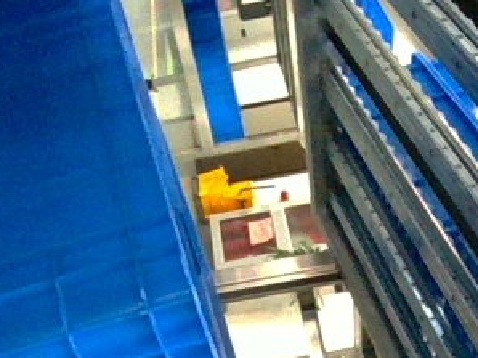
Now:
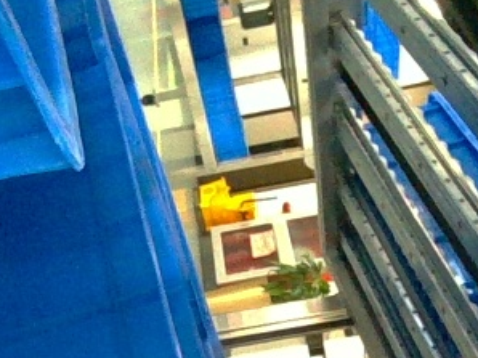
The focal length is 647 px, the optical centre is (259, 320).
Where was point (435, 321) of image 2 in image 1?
[417, 263]
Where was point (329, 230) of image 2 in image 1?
[319, 188]
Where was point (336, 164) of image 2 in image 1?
[324, 122]
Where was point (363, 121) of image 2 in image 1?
[349, 77]
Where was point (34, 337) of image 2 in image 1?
[45, 192]
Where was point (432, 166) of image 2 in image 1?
[407, 103]
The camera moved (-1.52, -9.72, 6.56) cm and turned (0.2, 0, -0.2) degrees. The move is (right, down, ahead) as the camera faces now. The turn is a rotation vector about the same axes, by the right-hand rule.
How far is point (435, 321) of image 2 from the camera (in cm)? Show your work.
Same point in image 1: (417, 263)
Lens distortion: small
Corrected for the turn = (417, 263) rotated by (-0.2, 0, 0.2) degrees = (417, 266)
Disparity in y = 266 − 321 = -55 px
Pixels from centre = 266 − 320 = -54 px
Depth = (focal length × move down − pixels from centre × move ahead) ÷ disparity = (647 × (-9.72) − (-54) × 6.56) ÷ (-55) = (-6288.84 − (-354.24)) ÷ (-55) = -5934.6 ÷ (-55) = 107.9 cm
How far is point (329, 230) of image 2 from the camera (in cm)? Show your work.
Same point in image 1: (319, 188)
Lens distortion: small
Corrected for the turn = (319, 188) rotated by (-0.2, 0, 0.2) degrees = (319, 191)
Disparity in y = 191 − 230 = -39 px
Pixels from centre = 191 − 320 = -129 px
Depth = (focal length × move down − pixels from centre × move ahead) ÷ disparity = (647 × (-9.72) − (-129) × 6.56) ÷ (-39) = (-6288.84 − (-846.24)) ÷ (-39) = -5442.6 ÷ (-39) = 139.6 cm
